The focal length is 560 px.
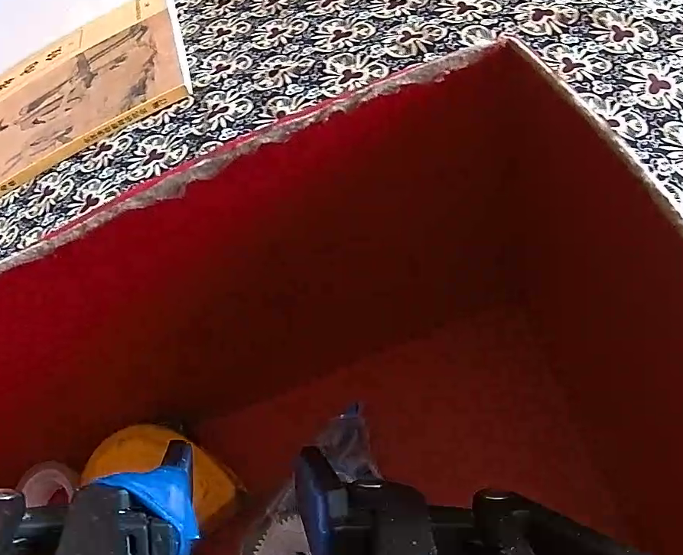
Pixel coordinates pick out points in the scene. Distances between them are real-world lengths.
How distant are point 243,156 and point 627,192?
0.09m

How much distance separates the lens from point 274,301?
17.8 cm

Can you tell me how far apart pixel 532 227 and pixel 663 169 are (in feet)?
0.41

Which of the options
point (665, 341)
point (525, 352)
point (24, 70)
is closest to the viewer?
point (665, 341)

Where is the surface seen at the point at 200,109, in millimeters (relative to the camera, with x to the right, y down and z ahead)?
(-88, -109, 351)

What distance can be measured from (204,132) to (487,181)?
0.736 ft

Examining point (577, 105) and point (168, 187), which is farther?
point (168, 187)

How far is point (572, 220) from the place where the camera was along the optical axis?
0.14 meters

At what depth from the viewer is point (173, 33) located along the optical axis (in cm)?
39.1

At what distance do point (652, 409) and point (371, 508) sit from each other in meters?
0.09

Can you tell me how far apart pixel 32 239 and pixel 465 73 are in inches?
12.03

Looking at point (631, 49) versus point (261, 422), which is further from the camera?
point (631, 49)

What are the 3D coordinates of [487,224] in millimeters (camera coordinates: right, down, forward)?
(47, -17, 178)

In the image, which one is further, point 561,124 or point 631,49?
point 631,49

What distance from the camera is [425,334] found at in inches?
8.78

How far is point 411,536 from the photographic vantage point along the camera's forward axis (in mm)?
75

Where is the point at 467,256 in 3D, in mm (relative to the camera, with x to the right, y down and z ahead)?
(43, -7, 190)

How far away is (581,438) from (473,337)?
0.06 metres

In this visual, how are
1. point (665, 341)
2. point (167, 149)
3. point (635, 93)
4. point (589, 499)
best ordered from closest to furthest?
point (665, 341) → point (589, 499) → point (635, 93) → point (167, 149)

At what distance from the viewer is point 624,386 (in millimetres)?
145

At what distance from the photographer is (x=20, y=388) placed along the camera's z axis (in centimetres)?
17.1

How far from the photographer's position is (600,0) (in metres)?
0.32

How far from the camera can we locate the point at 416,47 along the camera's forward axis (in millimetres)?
328
